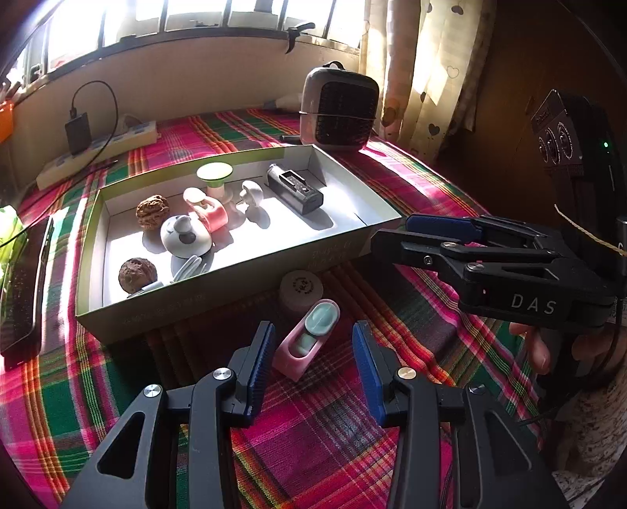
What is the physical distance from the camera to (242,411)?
0.063 m

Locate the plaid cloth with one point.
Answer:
[117,391]

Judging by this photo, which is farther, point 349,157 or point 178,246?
point 349,157

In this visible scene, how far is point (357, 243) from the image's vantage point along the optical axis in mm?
180

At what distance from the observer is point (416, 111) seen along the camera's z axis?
2.279 ft

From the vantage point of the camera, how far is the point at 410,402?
0.061 m

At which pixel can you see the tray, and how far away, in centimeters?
(243,269), 13.2 centimeters

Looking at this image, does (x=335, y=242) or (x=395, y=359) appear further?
(x=335, y=242)

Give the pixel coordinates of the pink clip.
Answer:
(303,345)

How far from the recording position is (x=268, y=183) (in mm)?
236

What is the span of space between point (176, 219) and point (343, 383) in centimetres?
16.5

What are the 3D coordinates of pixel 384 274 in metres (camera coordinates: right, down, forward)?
(0.059, 0.007, 0.194)

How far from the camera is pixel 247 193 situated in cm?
20.2

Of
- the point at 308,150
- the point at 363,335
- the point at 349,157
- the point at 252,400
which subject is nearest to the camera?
the point at 252,400

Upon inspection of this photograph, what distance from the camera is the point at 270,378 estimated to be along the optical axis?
0.125 meters

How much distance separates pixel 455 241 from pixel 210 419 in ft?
0.418

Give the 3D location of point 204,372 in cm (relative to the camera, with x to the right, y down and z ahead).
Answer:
(-6.2, 6.1, 11.8)

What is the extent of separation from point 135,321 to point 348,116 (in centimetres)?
34.7

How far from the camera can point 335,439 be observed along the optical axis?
0.349 ft

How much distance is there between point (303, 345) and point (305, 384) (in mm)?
28
